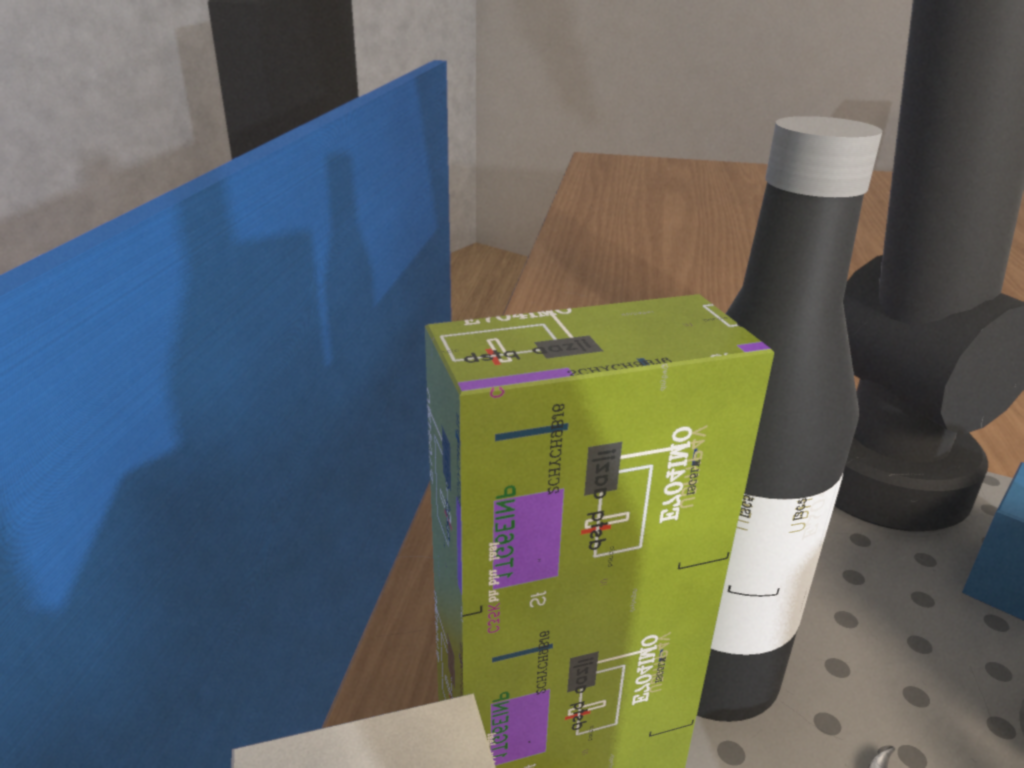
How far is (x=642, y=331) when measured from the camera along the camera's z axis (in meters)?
0.217

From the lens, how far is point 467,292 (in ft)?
10.049

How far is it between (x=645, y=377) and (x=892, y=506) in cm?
28.3

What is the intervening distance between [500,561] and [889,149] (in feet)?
8.598

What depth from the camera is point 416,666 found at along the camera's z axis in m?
0.343

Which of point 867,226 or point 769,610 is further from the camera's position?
point 867,226

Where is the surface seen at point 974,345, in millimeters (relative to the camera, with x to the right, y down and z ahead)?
(219, -18, 367)

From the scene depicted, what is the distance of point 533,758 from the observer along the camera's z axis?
0.873 feet

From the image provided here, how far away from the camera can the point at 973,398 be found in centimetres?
38.8

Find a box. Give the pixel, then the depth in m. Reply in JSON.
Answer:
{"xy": [587, 520], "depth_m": 0.219}

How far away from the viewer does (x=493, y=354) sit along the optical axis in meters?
0.203

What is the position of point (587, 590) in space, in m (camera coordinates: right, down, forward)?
(0.023, 0.062, 0.233)

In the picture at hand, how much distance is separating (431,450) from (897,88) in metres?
2.587

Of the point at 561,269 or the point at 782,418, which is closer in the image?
the point at 782,418

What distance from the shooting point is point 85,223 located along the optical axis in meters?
2.106

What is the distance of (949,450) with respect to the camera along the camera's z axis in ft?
1.399

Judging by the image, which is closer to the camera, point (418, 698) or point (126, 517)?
point (418, 698)

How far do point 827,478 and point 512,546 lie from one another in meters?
0.118
